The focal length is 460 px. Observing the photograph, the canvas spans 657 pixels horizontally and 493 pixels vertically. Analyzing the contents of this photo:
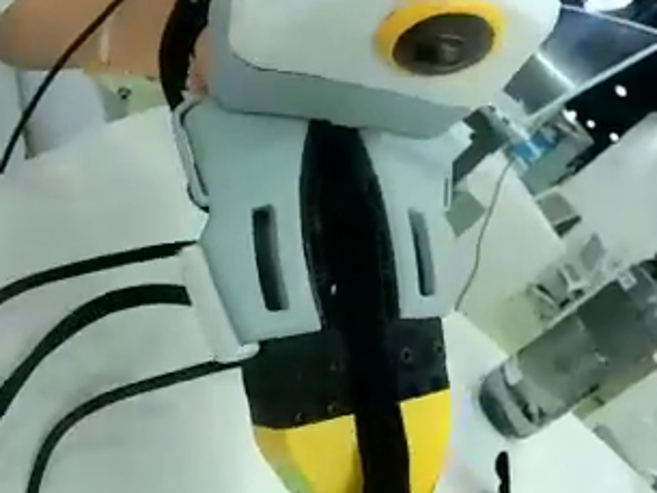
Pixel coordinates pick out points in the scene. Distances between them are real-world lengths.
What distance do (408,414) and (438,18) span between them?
0.102m

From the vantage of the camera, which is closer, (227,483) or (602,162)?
(227,483)

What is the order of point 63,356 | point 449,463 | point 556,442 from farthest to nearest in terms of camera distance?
point 556,442
point 449,463
point 63,356

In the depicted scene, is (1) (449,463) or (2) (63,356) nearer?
(2) (63,356)

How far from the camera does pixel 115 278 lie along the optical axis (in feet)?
0.724

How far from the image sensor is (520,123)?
49.8 centimetres

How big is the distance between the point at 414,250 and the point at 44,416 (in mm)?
152

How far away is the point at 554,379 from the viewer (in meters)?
0.333

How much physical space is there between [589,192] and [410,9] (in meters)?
5.187

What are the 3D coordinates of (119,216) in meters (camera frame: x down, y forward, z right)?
(-0.024, 0.256, -0.126)

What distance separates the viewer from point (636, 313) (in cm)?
29.6

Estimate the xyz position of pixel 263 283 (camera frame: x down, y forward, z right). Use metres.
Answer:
(0.009, 0.114, -0.016)

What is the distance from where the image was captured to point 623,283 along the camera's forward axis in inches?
12.21

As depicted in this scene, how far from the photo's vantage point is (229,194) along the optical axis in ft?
0.367

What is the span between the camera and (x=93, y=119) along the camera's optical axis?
308 millimetres

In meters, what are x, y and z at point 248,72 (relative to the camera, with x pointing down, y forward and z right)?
(-0.040, 0.098, -0.019)

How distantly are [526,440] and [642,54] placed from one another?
0.482 m

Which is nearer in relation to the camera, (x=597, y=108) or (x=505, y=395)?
(x=505, y=395)

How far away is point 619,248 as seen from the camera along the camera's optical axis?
411.4cm

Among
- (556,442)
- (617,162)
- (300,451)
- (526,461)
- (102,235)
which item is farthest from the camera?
(617,162)

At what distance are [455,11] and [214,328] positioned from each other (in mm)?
89

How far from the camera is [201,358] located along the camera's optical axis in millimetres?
221

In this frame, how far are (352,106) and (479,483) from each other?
28.6cm
